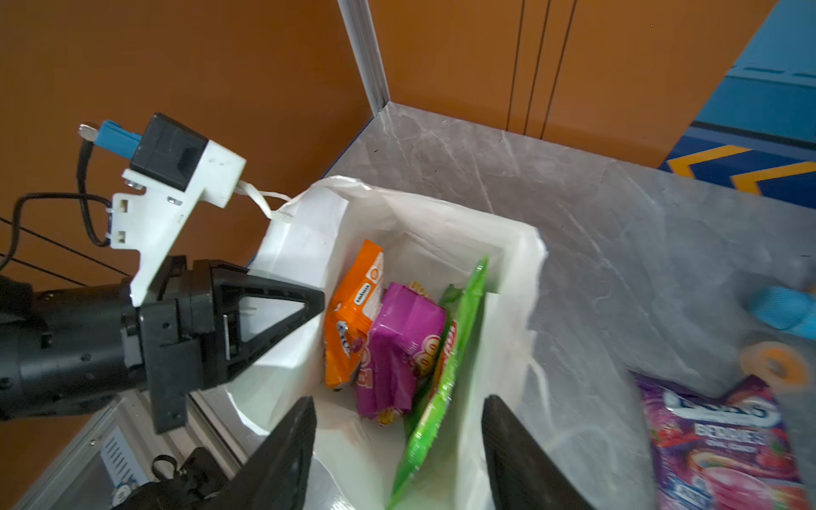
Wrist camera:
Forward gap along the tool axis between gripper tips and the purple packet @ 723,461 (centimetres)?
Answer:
I'd say 10.2 cm.
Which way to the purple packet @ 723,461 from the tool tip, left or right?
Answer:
right
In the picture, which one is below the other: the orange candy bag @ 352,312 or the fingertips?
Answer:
The fingertips appear below the orange candy bag @ 352,312 in the picture.
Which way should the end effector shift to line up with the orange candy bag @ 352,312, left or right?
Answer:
Looks like left.
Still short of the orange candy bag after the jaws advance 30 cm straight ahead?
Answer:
Nope
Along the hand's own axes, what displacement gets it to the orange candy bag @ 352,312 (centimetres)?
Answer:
Shift 3.7 cm left, 7.3 cm down and 13.8 cm forward.
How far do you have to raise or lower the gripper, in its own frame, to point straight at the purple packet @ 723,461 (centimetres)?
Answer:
About 22.2 cm down.
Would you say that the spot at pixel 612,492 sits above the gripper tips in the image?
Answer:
Nope.
